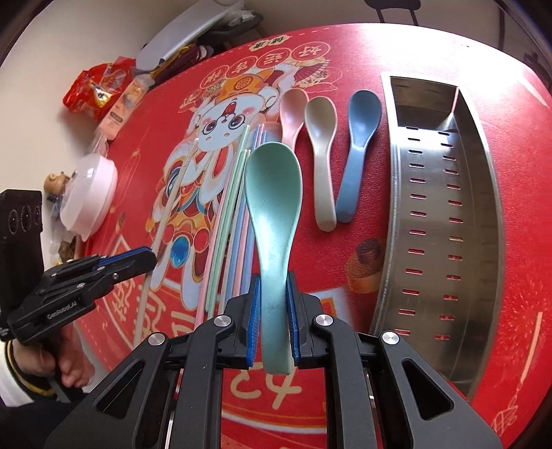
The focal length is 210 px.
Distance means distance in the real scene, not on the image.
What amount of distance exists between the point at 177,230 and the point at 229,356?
22.1cm

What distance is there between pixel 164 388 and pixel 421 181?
219 mm

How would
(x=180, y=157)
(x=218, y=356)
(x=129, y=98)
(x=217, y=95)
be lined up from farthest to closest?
(x=129, y=98) → (x=217, y=95) → (x=180, y=157) → (x=218, y=356)

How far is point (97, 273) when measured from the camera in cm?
11.5

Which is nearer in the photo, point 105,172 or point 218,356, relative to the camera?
point 218,356

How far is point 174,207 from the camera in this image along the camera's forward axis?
271 millimetres

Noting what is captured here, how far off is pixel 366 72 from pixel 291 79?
0.113m

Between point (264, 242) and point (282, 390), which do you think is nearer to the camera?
point (264, 242)

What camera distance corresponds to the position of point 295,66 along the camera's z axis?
0.270 m

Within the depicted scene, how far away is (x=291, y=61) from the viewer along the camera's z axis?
28.1 cm

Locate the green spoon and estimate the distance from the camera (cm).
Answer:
[272, 193], 12.8 cm

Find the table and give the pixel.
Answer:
(431, 51)

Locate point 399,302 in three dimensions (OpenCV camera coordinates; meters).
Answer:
(0.097, 0.055, 0.134)

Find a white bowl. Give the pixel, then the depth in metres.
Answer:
(91,197), 0.329 metres

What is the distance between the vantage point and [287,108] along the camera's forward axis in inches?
8.73

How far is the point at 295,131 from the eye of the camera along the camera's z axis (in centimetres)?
20.6

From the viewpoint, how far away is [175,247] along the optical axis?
0.811 ft

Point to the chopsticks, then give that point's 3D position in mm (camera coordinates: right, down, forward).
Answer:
(228, 213), at (-45, -16, 219)

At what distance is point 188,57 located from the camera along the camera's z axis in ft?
1.885

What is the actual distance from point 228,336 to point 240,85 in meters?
0.376

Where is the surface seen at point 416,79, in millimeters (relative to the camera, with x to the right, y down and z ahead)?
(147, -152, 138)

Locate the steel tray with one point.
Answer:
(483, 193)
